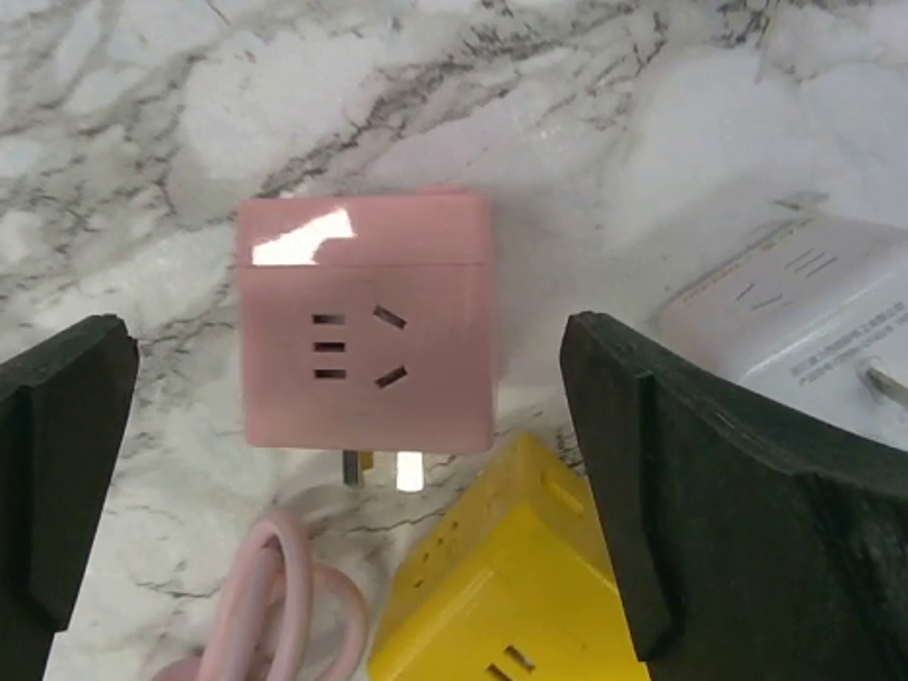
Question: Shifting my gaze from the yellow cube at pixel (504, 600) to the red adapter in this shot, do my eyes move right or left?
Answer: left

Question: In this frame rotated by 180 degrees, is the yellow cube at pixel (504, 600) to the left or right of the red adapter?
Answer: left

